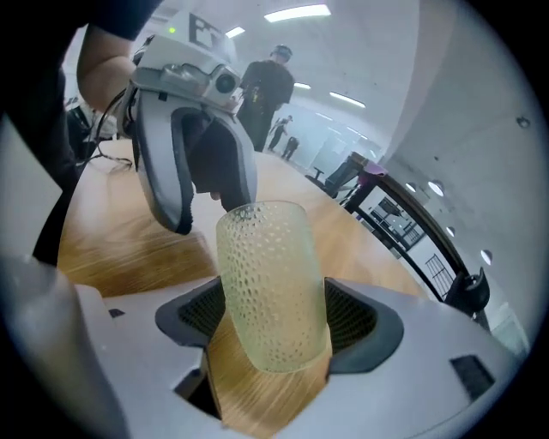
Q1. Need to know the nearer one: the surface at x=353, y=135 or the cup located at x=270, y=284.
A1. The cup located at x=270, y=284

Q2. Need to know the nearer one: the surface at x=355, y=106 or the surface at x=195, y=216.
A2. The surface at x=195, y=216

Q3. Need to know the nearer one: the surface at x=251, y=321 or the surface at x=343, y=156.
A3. The surface at x=251, y=321

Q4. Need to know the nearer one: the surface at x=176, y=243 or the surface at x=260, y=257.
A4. The surface at x=260, y=257

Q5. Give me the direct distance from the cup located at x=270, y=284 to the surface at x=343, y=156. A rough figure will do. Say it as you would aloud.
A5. Five hundred thirty-one centimetres

